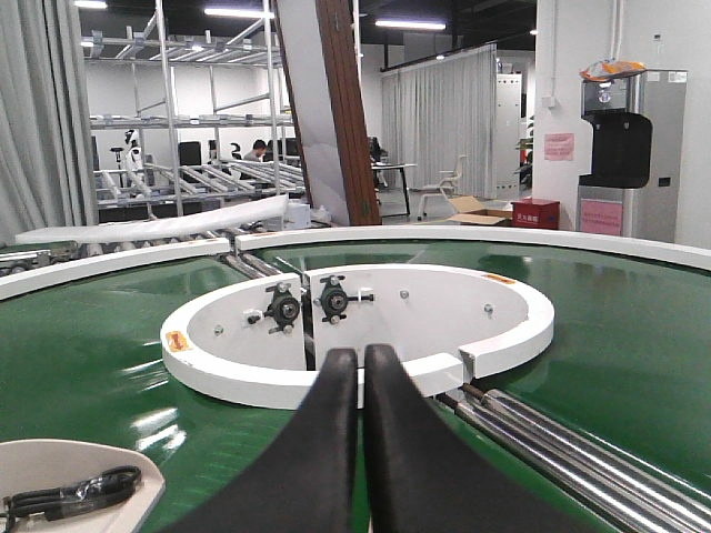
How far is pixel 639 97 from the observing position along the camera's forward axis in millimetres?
2985

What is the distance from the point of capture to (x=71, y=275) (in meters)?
1.318

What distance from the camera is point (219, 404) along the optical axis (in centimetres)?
68.0

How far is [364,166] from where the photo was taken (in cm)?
212.5

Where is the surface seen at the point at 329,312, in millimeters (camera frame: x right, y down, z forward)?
(-60, 139, 1171)

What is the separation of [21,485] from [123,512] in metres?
0.107

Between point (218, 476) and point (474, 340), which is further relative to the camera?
point (474, 340)

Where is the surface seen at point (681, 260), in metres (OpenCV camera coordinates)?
(0.743, 0.030, 1.274)

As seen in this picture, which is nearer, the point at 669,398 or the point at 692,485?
the point at 692,485

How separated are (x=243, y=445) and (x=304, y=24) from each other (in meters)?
1.830

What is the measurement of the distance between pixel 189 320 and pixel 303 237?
0.827 metres

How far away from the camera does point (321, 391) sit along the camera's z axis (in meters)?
0.098

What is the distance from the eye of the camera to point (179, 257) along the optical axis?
4.989 feet

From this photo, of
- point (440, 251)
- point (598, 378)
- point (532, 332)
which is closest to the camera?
point (598, 378)

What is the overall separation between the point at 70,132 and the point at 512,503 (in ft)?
9.872

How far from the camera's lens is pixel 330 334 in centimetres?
118.1

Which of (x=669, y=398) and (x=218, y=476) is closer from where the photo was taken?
(x=218, y=476)

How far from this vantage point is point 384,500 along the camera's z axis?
0.250ft

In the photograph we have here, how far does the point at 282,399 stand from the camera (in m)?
0.652

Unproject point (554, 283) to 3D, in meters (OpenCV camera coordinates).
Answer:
(0.419, 0.077, 1.174)

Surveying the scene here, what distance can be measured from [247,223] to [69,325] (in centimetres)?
107.3

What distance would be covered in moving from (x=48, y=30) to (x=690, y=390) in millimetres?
2851

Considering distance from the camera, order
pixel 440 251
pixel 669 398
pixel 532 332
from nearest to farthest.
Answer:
pixel 669 398
pixel 532 332
pixel 440 251
